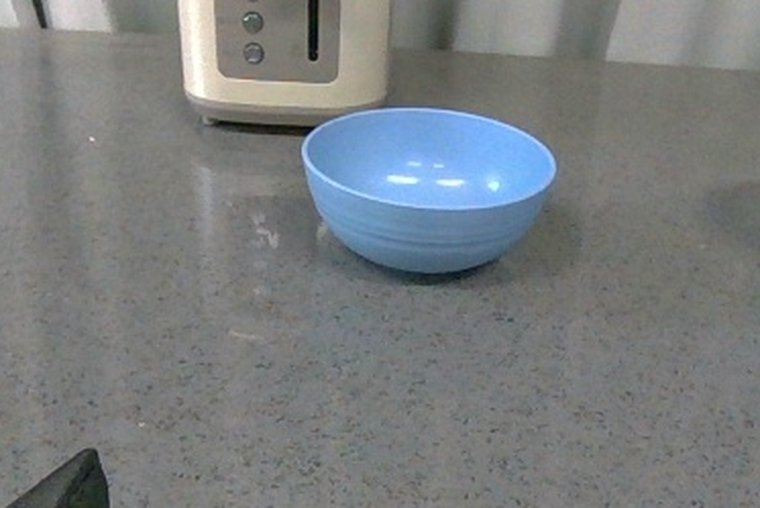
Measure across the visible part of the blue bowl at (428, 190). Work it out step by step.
Physical size ≈ 11.6 cm
Edge pixels: (310, 190), (547, 190)
Size in the image = 547 - 310 = 237 px
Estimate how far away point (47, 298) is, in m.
0.402
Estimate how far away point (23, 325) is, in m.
0.382
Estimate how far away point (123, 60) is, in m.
0.751
